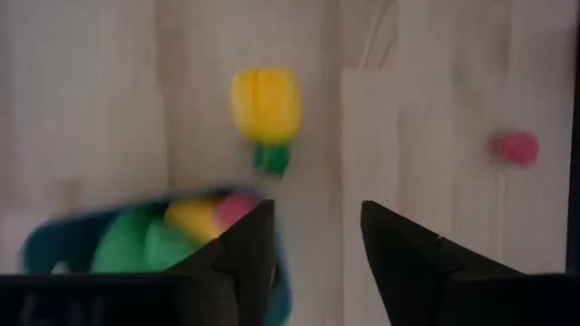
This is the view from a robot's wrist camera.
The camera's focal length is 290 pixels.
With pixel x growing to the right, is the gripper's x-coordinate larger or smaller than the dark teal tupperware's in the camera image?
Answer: Larger.
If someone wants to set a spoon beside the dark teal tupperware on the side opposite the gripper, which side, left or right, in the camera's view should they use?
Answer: Left.
